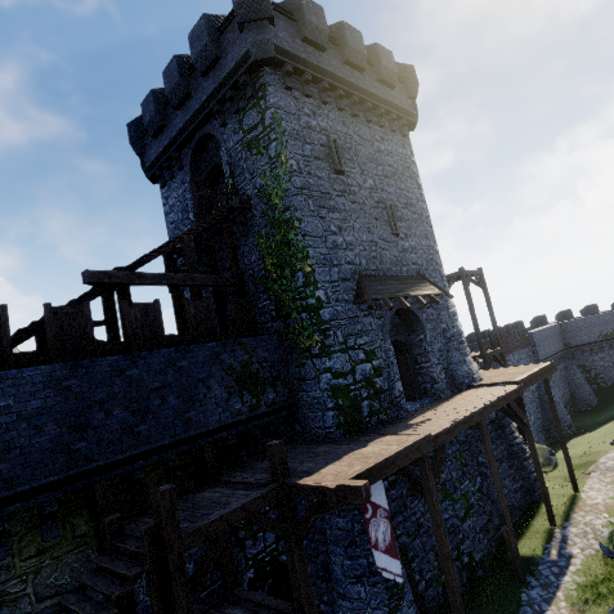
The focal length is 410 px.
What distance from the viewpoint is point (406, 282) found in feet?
58.4

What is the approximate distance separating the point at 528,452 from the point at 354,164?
51.8 feet

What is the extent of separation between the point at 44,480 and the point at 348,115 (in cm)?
1712

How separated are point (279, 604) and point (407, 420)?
7033mm

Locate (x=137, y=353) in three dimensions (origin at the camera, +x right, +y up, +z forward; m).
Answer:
(-4.65, -1.25, 11.51)

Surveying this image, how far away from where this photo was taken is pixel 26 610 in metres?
9.02

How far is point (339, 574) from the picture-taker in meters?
12.1

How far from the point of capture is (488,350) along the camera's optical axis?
96.9 feet

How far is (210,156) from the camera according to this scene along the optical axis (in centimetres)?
1923

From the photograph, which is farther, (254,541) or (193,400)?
(254,541)

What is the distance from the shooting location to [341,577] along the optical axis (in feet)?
39.2

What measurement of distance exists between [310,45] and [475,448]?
60.3ft

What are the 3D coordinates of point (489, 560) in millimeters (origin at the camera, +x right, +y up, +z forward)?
(6920, -9538, 15464)

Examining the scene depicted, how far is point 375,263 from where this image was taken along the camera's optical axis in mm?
17056

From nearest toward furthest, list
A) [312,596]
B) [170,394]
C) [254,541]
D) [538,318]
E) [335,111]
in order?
[312,596], [170,394], [254,541], [335,111], [538,318]

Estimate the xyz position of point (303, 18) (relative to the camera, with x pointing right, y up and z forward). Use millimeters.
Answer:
(-128, 11404, 16084)

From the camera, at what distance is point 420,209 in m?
20.8

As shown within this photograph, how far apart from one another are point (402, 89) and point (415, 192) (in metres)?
5.71

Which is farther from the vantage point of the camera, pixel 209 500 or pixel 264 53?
pixel 264 53

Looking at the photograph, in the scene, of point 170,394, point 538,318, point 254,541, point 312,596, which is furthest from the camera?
point 538,318

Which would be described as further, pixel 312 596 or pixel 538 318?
pixel 538 318

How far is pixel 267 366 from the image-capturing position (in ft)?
48.4

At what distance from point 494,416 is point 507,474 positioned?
8.27 ft
